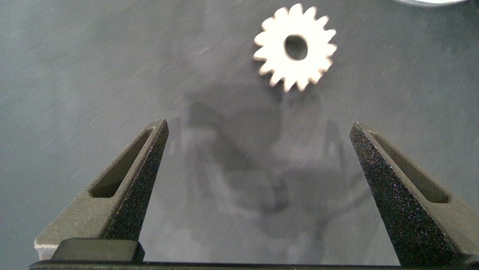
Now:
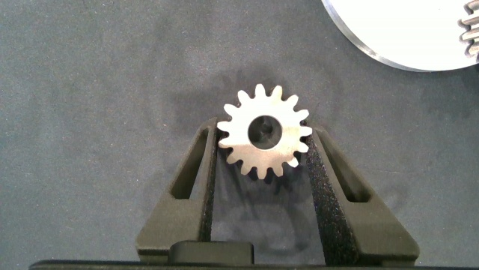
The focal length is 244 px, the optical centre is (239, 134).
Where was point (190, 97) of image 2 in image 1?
[226, 25]
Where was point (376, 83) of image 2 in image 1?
[385, 16]
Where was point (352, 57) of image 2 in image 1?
out of view
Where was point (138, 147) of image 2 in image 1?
[181, 69]
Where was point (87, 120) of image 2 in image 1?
[139, 44]
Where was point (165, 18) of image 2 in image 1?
out of view
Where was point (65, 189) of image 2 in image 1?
[119, 105]
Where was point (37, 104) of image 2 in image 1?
[98, 30]
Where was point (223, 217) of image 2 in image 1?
[252, 133]
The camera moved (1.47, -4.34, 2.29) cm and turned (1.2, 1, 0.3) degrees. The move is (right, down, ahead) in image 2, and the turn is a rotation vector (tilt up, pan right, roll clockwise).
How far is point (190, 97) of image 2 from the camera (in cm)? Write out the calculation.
In image 1: (226, 25)
Lens distortion: small
With the camera's turn undone = (226, 25) rotated by (-1.2, -1, -0.3) degrees = (221, 31)
Shift in y = 31 − 97 = -66 px
Pixels from centre = 31 − 134 = -103 px
Depth = (focal length × move down − pixels from centre × move ahead) / shift = (244 × (-4.34) − (-103) × 2.29) / (-66) = (-1058.96 − (-235.87)) / (-66) = -823.09 / (-66) = 12.5 cm
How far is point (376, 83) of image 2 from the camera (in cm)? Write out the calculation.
In image 1: (385, 16)
Lens distortion: small
With the camera's turn undone = (385, 16) rotated by (-1.2, -1, -0.3) degrees = (377, 23)
Shift in y = 23 − 83 = -60 px
Pixels from centre = 23 − 134 = -111 px
Depth = (focal length × move down − pixels from centre × move ahead) / shift = (244 × (-4.34) − (-111) × 2.29) / (-60) = (-1058.96 − (-254.19)) / (-60) = -804.77 / (-60) = 13.4 cm
